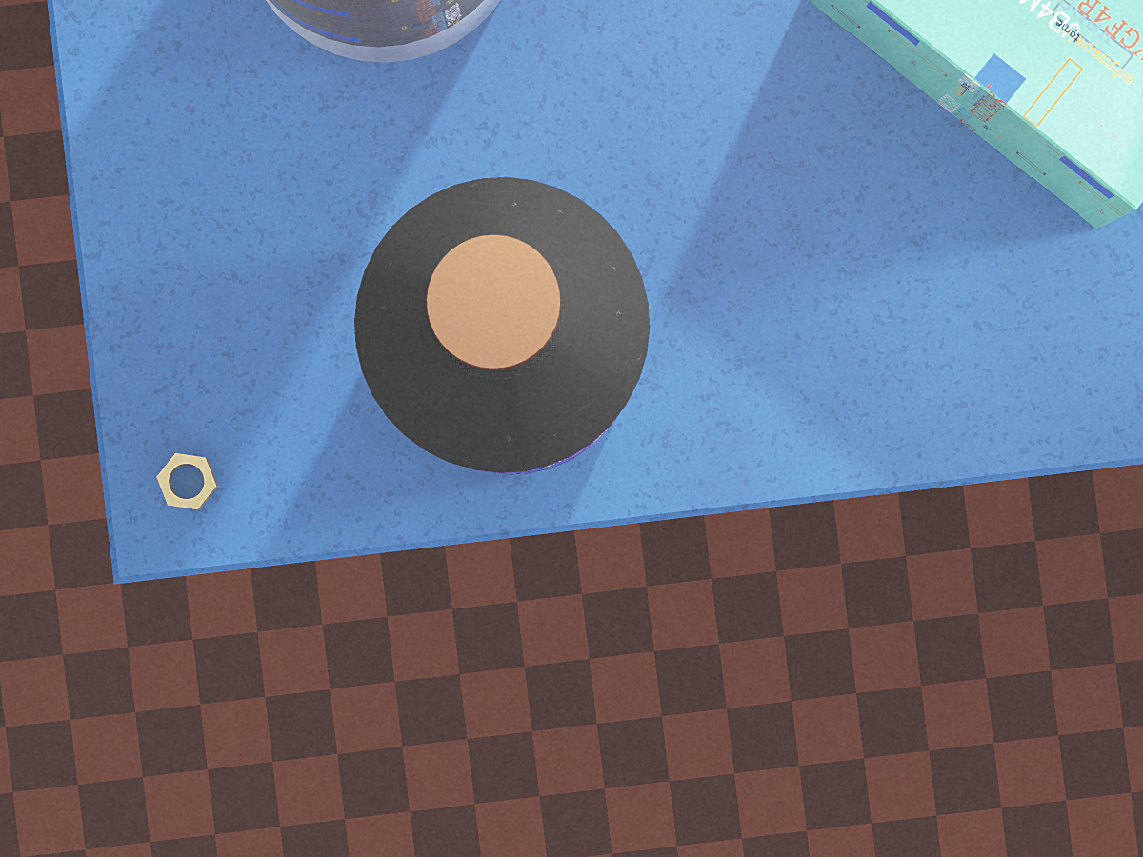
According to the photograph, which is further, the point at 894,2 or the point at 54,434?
the point at 54,434

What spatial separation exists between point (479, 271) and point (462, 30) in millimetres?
300

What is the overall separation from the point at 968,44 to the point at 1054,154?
43 mm

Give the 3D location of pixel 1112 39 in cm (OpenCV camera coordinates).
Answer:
(15.6, -11.2, 103.6)

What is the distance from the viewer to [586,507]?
1112 mm

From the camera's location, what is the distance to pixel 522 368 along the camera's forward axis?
853 millimetres

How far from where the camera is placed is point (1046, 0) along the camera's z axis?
103.7 centimetres

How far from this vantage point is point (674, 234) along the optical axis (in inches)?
43.82

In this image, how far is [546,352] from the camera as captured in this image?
2.812ft

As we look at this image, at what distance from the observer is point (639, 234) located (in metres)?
1.11

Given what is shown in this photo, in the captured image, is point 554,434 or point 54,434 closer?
point 554,434

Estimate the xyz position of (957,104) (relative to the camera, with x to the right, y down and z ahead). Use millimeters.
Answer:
(117, -98, 1090)

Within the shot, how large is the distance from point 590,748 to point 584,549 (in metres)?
0.11

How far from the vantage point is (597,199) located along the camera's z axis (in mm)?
1113

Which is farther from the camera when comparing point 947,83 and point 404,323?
point 947,83

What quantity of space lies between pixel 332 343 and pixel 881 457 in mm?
173

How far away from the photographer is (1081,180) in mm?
1056
